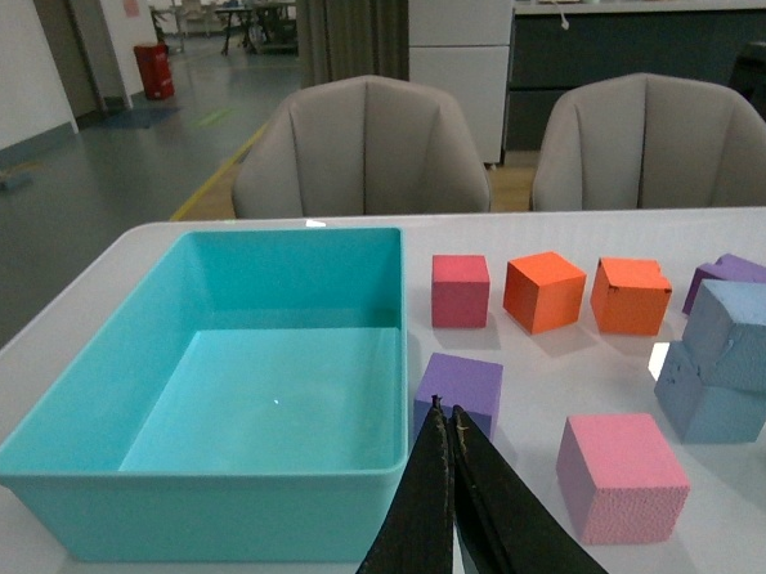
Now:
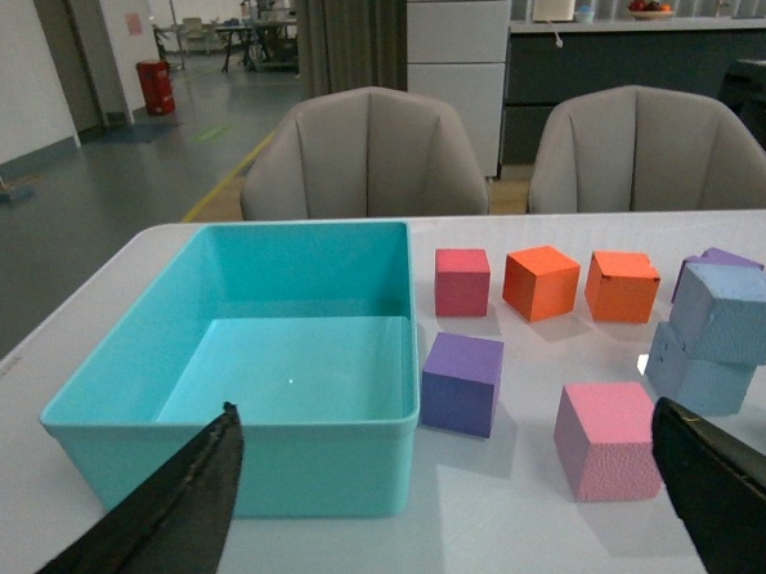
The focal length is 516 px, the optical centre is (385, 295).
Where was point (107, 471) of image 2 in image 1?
[68, 518]
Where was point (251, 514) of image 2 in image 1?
[228, 558]
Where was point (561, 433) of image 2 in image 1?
[565, 467]
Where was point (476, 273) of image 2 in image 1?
[475, 283]
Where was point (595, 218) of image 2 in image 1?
[602, 216]
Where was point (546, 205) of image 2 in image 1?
[550, 201]
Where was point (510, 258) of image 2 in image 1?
[511, 265]
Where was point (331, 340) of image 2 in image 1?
[321, 354]
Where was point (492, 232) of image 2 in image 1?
[493, 231]
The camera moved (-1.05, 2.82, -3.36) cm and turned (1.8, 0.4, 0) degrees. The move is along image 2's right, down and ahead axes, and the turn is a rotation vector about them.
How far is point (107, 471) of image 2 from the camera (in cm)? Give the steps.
In image 1: (68, 518)
Lens distortion: small
Without the rotation = (68, 518) rotated by (-1.8, -0.4, 0) degrees = (58, 539)
Disparity in y = 539 - 471 = 68 px
Pixels from centre = 539 - 295 = 244 px
Depth = (focal length * move down - pixels from centre * move ahead) / disparity = (516 * 2.82 - 244 * (-3.36)) / 68 = (1455.12 - (-819.84)) / 68 = 2274.96 / 68 = 33.5 cm
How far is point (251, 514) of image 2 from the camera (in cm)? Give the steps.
In image 1: (228, 558)
Lens distortion: small
Without the rotation = (228, 558) rotated by (-1.8, -0.4, 0) degrees = (221, 579)
Disparity in y = 579 - 514 = 65 px
Pixels from centre = 579 - 295 = 284 px
Depth = (focal length * move down - pixels from centre * move ahead) / disparity = (516 * 2.82 - 284 * (-3.36)) / 65 = (1455.12 - (-954.24)) / 65 = 2409.36 / 65 = 37.1 cm
